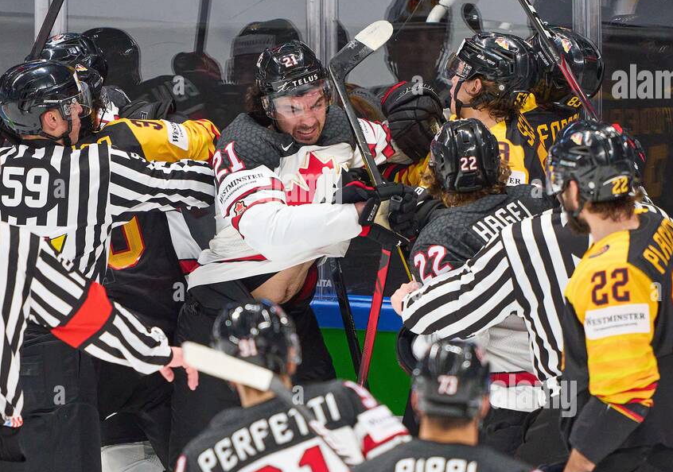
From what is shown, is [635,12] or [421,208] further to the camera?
[635,12]

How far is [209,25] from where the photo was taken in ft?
29.3

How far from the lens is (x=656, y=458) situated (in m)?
5.10

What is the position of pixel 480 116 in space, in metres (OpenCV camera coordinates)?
(0.41, -0.34, 6.85)

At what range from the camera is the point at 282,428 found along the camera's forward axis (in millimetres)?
4352

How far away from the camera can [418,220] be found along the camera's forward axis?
251 inches

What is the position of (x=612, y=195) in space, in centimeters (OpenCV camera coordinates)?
(58, -9, 506)

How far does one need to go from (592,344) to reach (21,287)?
1305 mm

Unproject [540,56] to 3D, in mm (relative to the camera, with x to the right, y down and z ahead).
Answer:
(621, -549, 7309)

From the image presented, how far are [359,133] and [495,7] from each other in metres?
1.68

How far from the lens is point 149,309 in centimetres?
749

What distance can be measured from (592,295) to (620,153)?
1.23ft

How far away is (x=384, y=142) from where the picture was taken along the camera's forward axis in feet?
23.8

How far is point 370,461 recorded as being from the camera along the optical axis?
4.07 meters

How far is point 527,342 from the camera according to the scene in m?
6.03

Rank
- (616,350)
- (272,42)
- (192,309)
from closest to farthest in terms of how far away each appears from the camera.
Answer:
(616,350) < (192,309) < (272,42)

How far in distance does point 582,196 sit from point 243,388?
1044 mm

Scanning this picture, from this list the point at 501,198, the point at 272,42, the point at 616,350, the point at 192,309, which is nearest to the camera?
the point at 616,350

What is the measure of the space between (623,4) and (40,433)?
2.54 metres

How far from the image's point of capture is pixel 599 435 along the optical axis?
4.87 meters

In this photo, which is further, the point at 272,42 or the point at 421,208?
the point at 272,42

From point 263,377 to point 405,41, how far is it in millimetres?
4689
